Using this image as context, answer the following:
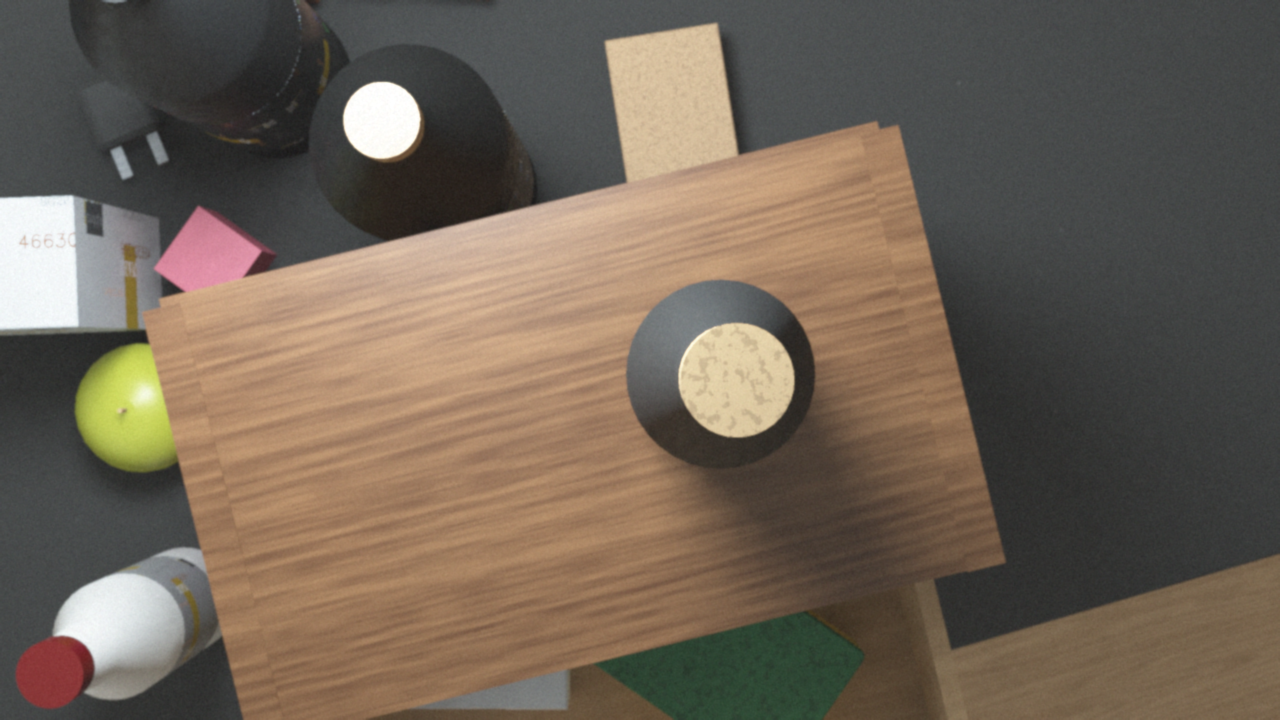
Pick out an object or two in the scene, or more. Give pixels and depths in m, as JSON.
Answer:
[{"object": "box", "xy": [671, 100], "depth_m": 0.976}, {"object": "block", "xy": [212, 253], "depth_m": 0.965}]

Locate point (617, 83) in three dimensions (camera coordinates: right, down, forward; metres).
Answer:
(-0.013, -0.155, 0.976)

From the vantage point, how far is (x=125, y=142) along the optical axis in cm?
99.2

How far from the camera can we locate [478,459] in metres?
0.69

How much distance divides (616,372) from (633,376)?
5.70 inches

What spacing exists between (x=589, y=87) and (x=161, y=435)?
0.31m

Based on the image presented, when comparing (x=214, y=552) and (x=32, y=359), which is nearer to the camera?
(x=214, y=552)

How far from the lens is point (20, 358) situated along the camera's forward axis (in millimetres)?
1008

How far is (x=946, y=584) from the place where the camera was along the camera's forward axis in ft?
3.31

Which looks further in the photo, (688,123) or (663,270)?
(688,123)

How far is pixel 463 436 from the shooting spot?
69.1 centimetres

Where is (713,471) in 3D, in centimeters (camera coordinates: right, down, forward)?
(2.9, 4.4, 69.1)

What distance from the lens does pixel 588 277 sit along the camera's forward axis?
2.264 ft

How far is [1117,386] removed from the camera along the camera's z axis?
100.9cm

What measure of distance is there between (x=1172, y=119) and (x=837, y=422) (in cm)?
42.4

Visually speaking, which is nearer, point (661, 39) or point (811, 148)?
point (811, 148)

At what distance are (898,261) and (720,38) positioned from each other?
0.35 m

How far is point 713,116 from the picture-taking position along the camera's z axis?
976 mm
